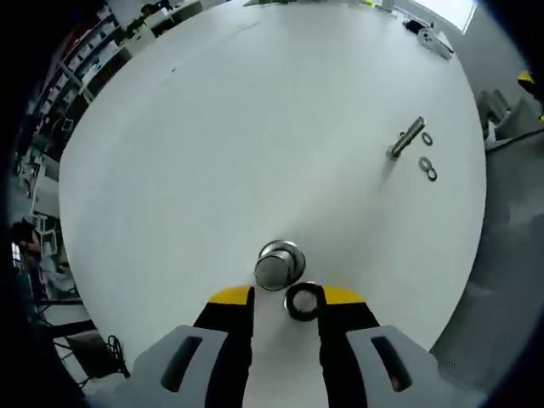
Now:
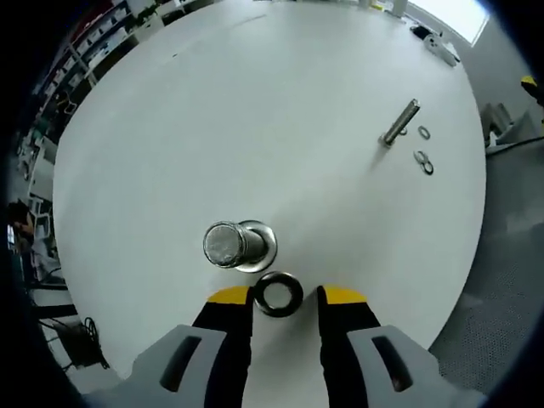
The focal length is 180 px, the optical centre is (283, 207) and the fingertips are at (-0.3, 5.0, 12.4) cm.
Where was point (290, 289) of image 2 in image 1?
[312, 295]
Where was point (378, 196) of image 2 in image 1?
[387, 207]
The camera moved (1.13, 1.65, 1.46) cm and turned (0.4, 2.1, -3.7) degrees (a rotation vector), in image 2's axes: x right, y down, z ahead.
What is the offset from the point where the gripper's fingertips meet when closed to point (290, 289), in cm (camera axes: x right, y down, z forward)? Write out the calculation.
Match in image 1: (312, 295)
Lens distortion: too large to triangulate
Depth by eye ≈ 12.3 cm
Right of the camera ≈ 0.5 cm
Down from the camera ≈ 6.1 cm
Offset = (right, down, depth) - fingertips = (0.5, 6.1, 12.3) - (-0.3, 5.0, 12.4) = (0.8, 1.1, -0.1) cm
If I closed now, would that point be between the fingertips? maybe
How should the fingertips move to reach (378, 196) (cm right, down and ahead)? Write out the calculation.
Match in image 1: (387, 207)
Lens distortion: too large to triangulate
Depth by eye ≈ 13.8 cm
Right of the camera ≈ 8.1 cm
Down from the camera ≈ -0.9 cm
Offset = (right, down, depth) - fingertips = (8.1, -0.9, 13.8) - (-0.3, 5.0, 12.4) = (8.4, -5.9, 1.4) cm
If I closed now, would that point be between the fingertips? no
